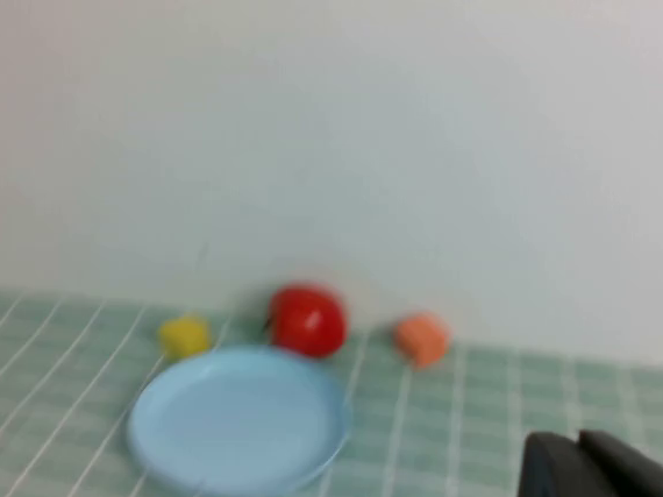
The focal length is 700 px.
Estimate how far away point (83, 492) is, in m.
0.565
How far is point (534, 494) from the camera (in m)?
0.106
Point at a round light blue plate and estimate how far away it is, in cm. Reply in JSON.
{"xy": [242, 421], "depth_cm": 62.3}
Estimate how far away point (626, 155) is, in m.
0.580
